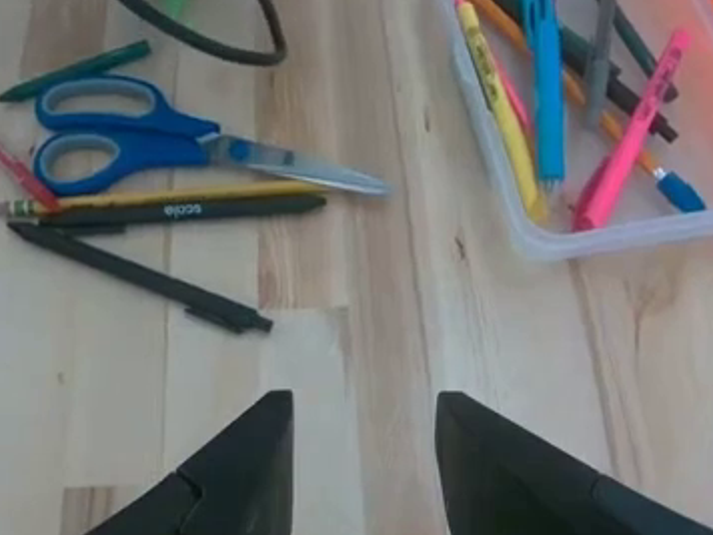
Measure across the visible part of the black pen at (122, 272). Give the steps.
Actual size ~ 14.3 cm
Edges: (9, 227), (270, 331)
Size in the image = sqrt((270 - 9)**2 + (331 - 227)**2) = 281 px
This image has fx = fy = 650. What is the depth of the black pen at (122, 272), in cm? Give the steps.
Depth = focal length * actual size / size in the image = 650 * 14.3 / 281 = 33.1 cm
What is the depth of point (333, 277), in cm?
32.1
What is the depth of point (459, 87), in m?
0.362
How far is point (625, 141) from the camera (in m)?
0.322
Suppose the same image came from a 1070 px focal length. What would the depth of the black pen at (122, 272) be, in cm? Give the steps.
Depth = focal length * actual size / size in the image = 1070 * 14.3 / 281 = 54.5 cm
